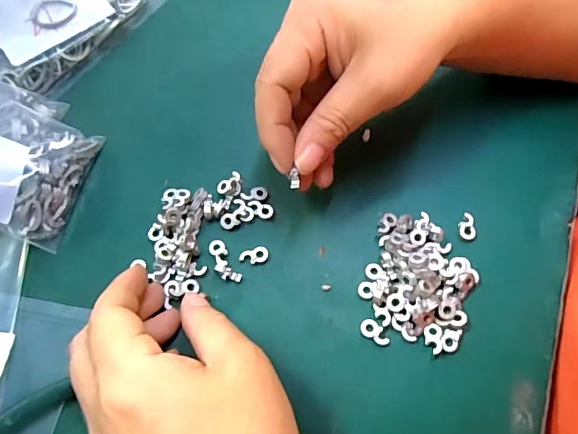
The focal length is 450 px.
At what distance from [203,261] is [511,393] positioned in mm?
170

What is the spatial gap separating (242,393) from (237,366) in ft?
0.040

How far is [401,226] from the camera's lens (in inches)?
9.79

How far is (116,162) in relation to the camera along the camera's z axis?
279 millimetres

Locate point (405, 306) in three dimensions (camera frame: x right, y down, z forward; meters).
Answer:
(0.059, 0.045, 0.229)

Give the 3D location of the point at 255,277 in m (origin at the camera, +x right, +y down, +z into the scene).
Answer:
(-0.018, 0.033, 0.244)

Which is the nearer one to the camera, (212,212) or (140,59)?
(212,212)

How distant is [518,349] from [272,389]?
13.3 cm

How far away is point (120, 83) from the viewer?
305 mm

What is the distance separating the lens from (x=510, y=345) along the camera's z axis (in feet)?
0.744

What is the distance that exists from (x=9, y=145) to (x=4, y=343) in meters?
0.107

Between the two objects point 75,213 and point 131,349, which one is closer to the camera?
point 131,349

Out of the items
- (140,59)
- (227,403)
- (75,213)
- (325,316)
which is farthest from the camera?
(140,59)

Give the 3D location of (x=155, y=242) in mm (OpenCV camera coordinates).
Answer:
(-75, 14, 253)

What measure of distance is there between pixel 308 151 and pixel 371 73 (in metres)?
0.046

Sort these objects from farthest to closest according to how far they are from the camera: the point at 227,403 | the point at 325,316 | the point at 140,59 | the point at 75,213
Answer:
the point at 140,59
the point at 75,213
the point at 325,316
the point at 227,403

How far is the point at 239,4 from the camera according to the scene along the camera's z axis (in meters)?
0.334

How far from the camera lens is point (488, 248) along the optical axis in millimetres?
249

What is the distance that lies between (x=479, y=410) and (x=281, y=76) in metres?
0.184

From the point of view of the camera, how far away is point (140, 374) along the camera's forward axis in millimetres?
161

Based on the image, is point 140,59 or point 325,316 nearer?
point 325,316

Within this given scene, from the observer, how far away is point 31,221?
0.251 meters

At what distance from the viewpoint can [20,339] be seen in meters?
0.233
